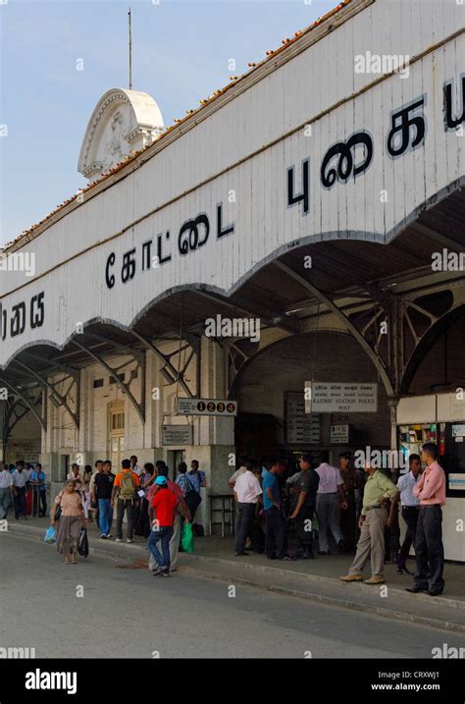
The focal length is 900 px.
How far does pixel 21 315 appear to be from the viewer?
26.3m

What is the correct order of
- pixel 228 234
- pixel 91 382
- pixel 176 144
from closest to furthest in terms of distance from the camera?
pixel 228 234 → pixel 176 144 → pixel 91 382

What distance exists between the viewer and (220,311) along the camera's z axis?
60.0 ft

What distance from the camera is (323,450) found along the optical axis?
23453 mm

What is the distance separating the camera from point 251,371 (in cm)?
2177

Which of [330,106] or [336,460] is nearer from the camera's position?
[330,106]

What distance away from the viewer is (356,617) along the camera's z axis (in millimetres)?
10609

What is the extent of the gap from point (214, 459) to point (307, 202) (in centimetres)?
934

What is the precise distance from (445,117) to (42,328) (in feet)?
52.0

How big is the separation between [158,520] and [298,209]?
208 inches

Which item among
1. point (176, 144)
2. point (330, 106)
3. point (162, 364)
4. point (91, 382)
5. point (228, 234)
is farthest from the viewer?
point (91, 382)

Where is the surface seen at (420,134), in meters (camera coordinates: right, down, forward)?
(2.16, -2.51, 10.41)

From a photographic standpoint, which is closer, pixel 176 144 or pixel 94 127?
pixel 176 144

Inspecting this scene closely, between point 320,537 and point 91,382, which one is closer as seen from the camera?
point 320,537

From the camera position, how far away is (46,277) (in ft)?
80.0

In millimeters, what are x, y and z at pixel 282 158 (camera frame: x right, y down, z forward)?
(734, -2862, 13398)

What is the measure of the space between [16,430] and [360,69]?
29020 millimetres

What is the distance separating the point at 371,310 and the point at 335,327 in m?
1.29

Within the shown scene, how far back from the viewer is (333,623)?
10031 millimetres

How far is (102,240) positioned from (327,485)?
8.11 meters

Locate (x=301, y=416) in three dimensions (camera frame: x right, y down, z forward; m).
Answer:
(1.76, 1.65, 23.03)

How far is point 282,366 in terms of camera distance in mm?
22672

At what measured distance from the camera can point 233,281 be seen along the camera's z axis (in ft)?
47.3
